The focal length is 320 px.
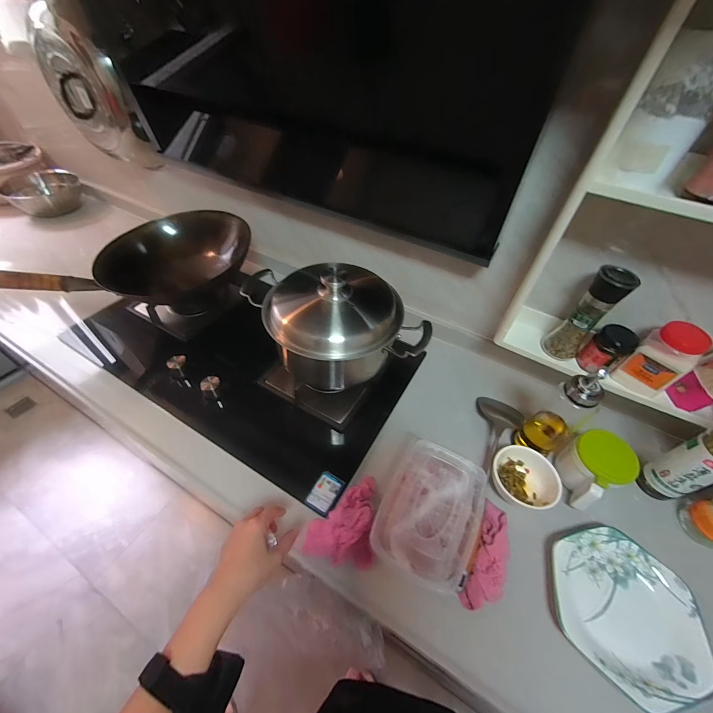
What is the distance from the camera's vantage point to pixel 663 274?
1.785 feet

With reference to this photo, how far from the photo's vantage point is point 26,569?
3.905 ft

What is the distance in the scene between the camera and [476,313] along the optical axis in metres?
0.77

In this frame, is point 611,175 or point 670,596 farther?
point 670,596

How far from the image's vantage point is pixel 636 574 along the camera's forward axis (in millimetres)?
509

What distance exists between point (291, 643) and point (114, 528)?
857mm

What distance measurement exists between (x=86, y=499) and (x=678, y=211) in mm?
2045

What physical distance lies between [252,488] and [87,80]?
1.07 meters

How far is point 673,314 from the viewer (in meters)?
0.58

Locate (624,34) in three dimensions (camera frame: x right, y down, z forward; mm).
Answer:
(356, -427, 419)

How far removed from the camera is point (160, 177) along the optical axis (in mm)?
1068

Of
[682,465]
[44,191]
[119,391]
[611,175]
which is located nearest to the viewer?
[611,175]

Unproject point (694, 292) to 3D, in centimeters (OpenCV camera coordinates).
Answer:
(56.2, -10.7, 52.6)

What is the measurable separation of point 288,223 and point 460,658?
0.99m

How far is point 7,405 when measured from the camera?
1705mm

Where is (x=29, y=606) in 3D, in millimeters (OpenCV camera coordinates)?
(-1150, 879, 1111)

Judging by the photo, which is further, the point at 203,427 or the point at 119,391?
the point at 203,427

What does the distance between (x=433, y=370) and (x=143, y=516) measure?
4.582 ft

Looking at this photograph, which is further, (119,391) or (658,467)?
(119,391)

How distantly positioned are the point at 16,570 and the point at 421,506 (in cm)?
162.7

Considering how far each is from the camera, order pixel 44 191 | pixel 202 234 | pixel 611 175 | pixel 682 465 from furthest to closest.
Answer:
1. pixel 44 191
2. pixel 202 234
3. pixel 682 465
4. pixel 611 175

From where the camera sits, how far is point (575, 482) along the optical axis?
583 mm

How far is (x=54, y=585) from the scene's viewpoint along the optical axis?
45.38 inches
